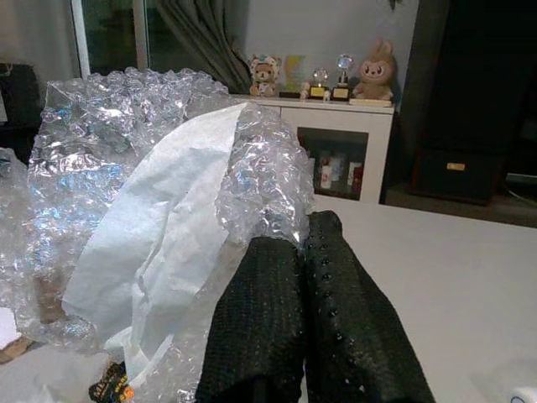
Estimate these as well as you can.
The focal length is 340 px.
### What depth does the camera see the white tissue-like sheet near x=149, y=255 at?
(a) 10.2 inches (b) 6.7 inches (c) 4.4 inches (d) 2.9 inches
c

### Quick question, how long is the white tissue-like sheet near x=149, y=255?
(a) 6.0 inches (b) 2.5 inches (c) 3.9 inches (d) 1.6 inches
c

